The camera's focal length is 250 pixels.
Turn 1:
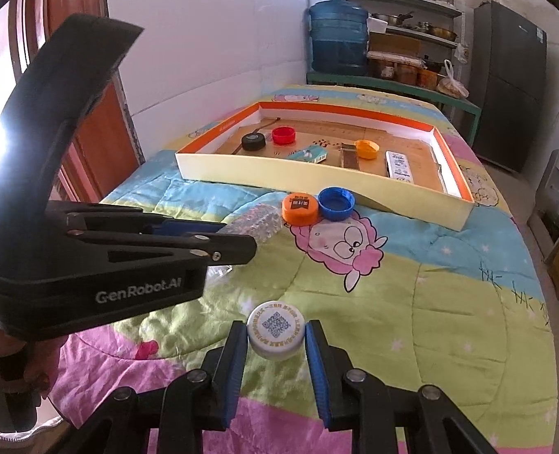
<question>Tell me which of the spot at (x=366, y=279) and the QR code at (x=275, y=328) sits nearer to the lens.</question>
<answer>QR code at (x=275, y=328)</answer>
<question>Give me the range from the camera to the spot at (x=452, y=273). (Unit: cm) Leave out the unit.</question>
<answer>15.5</answer>
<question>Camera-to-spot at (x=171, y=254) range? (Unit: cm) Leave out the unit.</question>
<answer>8.8</answer>
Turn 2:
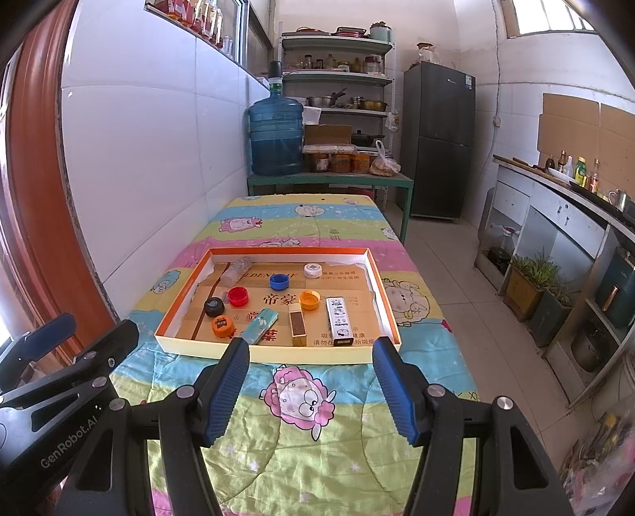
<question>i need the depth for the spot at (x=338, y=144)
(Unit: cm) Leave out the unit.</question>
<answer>120.2</answer>
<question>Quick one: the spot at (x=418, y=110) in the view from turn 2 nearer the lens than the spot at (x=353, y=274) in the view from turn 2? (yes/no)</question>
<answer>no</answer>
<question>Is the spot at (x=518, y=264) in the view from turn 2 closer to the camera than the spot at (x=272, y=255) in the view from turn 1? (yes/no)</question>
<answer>no</answer>
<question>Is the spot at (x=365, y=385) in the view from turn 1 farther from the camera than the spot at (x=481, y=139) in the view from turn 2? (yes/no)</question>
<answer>no</answer>
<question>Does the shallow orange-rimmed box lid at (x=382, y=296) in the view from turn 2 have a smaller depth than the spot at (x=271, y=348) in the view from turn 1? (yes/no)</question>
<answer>no</answer>
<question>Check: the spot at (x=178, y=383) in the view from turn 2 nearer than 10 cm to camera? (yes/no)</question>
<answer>no</answer>
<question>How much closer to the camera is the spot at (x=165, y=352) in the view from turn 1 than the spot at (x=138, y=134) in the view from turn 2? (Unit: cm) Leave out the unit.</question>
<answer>20.0</answer>
